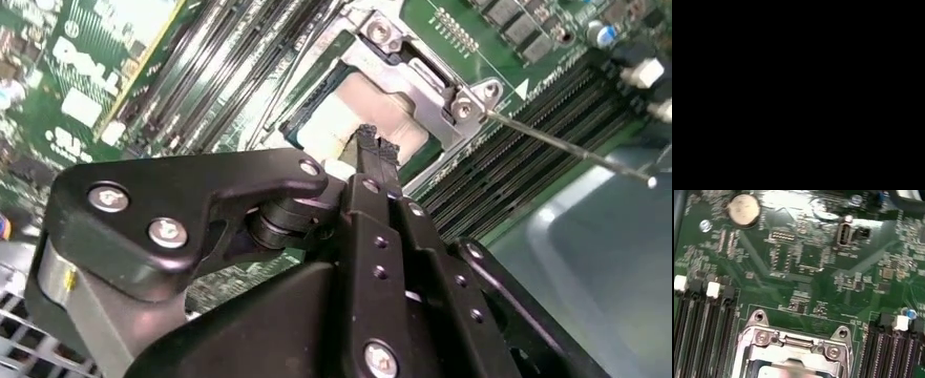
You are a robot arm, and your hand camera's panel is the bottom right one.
<question>quick q: the board at x=819, y=279 under 40 cm from the cam? True or false?</question>
<answer>True.</answer>
<question>quick q: pixel x=771, y=363 under 10 cm from the cam? True or false?</question>
<answer>False.</answer>
<question>quick q: pixel x=708, y=237 under 40 cm from the cam? True or false?</question>
<answer>True.</answer>
<question>quick q: pixel x=722, y=355 under 40 cm from the cam? True or false?</question>
<answer>True.</answer>
